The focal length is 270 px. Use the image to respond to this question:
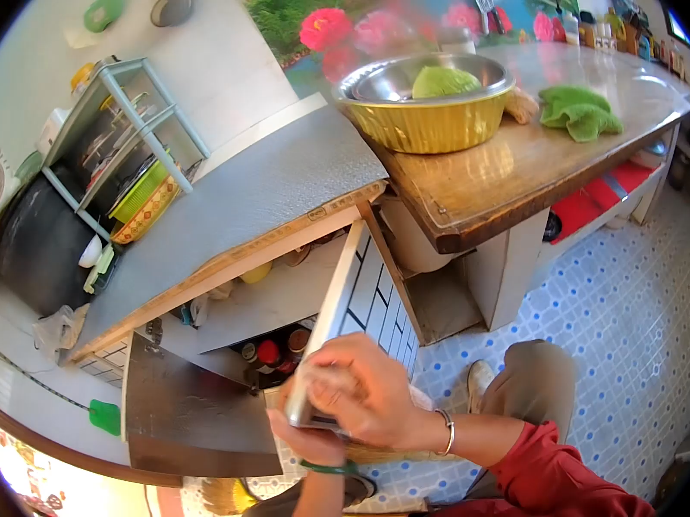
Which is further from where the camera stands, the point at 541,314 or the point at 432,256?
the point at 541,314

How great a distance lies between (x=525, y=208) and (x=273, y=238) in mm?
299

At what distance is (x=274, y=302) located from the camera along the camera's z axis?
0.724 m

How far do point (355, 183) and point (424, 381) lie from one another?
73.2 centimetres

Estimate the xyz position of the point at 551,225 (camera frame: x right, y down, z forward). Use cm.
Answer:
(50.9, -8.1, 50.3)

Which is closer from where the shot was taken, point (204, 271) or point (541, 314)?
point (204, 271)

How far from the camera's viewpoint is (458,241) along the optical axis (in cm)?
24.2

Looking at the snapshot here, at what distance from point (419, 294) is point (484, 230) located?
0.809 m

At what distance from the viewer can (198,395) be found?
23.13 inches

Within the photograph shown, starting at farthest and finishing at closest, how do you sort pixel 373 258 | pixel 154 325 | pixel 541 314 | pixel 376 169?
pixel 541 314, pixel 154 325, pixel 373 258, pixel 376 169

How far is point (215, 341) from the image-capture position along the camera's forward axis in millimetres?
702

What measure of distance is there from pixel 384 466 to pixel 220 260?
0.797 meters

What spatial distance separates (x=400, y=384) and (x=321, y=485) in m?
0.192

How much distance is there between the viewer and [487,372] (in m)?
0.685

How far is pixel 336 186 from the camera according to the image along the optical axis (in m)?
0.321

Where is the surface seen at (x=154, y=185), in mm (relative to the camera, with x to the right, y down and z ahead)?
(-502, -193, 543)

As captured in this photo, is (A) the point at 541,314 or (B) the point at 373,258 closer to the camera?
(B) the point at 373,258

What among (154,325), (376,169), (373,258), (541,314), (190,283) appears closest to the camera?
(376,169)

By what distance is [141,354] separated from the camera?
1.541 ft

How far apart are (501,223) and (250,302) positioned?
703 mm

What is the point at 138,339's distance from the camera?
49.3cm

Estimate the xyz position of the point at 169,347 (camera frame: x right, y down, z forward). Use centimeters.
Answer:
(-49.2, 25.0, 59.3)

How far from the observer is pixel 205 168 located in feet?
2.212
